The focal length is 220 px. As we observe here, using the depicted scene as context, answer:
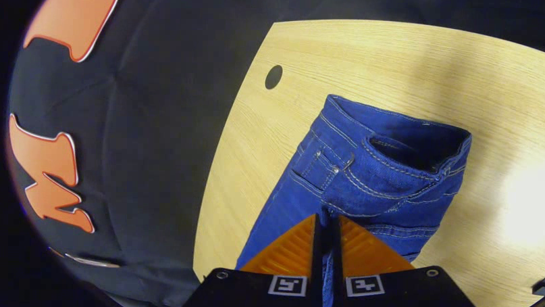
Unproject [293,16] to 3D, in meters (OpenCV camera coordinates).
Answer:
(0.035, -0.404, 0.463)

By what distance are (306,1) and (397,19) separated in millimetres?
273

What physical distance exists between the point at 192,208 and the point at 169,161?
22.5cm

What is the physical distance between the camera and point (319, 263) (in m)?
0.085

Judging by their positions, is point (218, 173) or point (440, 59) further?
point (218, 173)

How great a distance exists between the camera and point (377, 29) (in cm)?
21.6

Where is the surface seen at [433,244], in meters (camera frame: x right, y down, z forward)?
(0.140, 0.105, 0.145)

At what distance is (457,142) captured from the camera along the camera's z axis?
13.3cm

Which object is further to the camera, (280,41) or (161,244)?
(161,244)

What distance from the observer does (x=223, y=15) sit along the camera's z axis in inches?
15.30

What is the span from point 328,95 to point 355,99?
4.1 centimetres

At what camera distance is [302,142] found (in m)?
0.297

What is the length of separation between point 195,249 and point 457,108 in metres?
0.956

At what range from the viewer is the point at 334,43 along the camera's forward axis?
27.9cm

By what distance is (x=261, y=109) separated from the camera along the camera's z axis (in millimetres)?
425

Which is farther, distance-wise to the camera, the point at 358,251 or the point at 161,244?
the point at 161,244

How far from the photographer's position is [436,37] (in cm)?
14.9

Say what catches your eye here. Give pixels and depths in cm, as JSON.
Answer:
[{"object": "jeans", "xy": [375, 182], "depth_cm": 12.5}, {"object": "open waist", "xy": [412, 139], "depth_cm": 16.8}]
